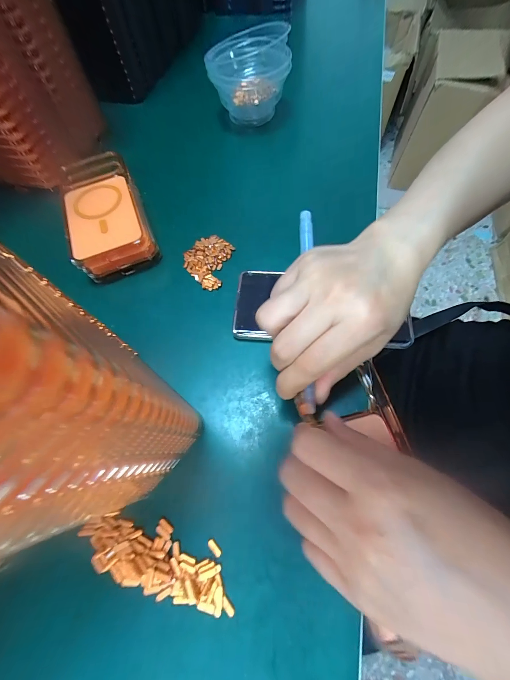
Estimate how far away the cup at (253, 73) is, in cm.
37.0
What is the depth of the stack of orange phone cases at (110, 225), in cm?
31.7
